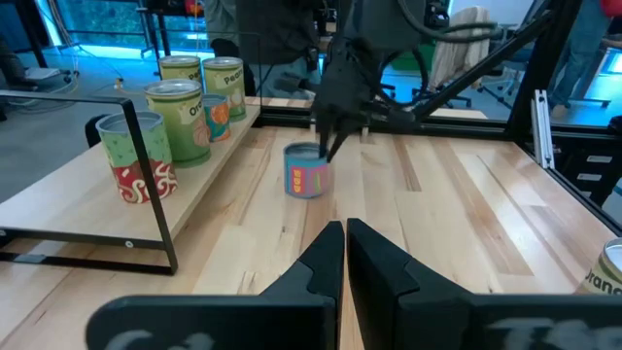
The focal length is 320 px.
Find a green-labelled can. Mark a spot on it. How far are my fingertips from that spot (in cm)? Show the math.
Where the fingertips would meet: at (343, 233), depth ≈ 11.0 cm
Green-labelled can: at (180, 67), depth ≈ 47.7 cm
Forward = object depth - fingertip depth = 47.7 - 11.0 = 36.7 cm
Right of the fingertips ≈ -21.4 cm
Down from the fingertips ≈ -18.7 cm
Total distance = sqrt(forward^2 + right^2 + down^2) = sqrt(36.7^2 + (-21.4)^2 + (-18.7)^2) = 46.4 cm
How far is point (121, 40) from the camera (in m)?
3.536
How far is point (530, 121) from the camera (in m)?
0.618
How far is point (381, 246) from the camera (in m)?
0.083
